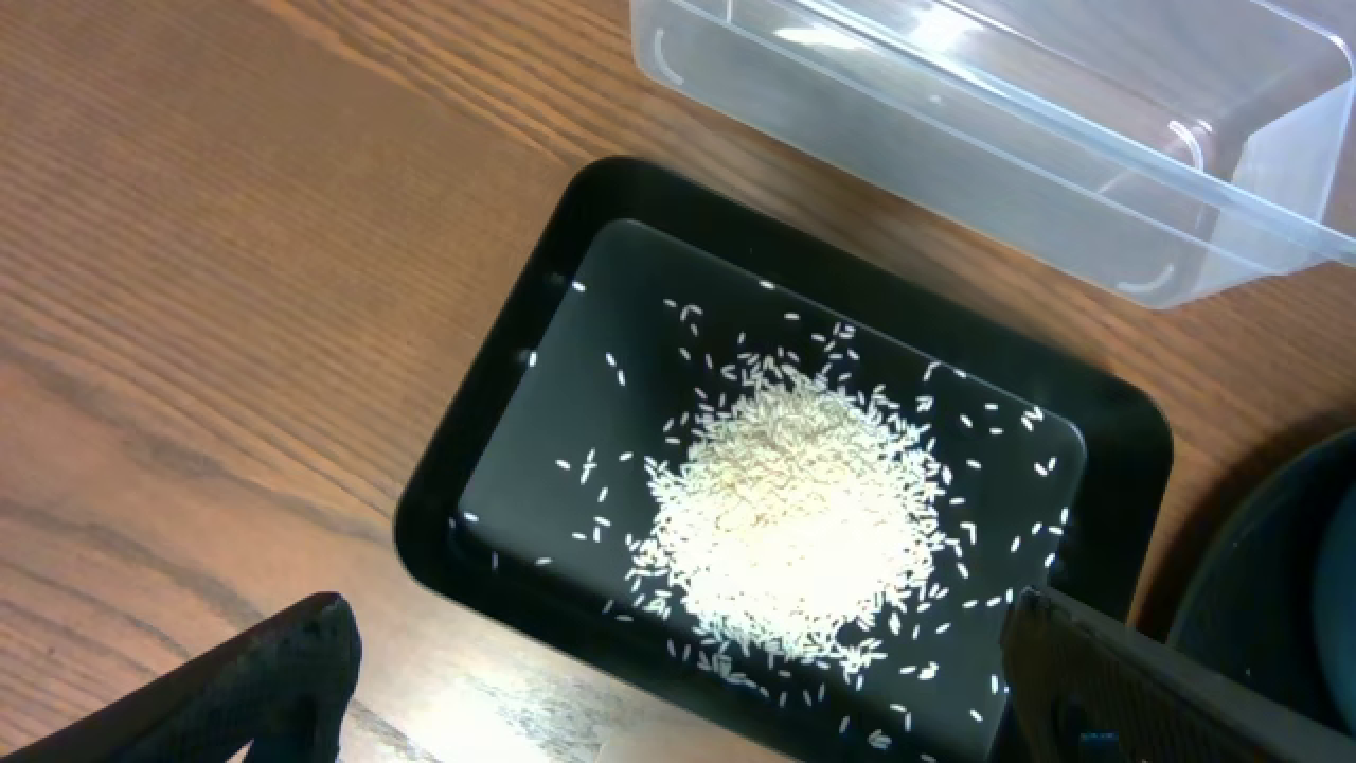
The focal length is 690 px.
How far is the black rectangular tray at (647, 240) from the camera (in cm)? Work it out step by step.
Actual span ≈ 24.7 cm
Edge pixels: (480, 348), (1005, 592)
Span in pixels = √((1005 - 480)² + (592 - 348)²) = 579 px
Distance = focal length × actual span / span in pixels = 690 × 24.7 / 579 = 29.4 cm
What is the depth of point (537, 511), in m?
0.29
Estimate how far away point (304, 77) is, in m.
0.32
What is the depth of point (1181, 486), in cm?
31.8
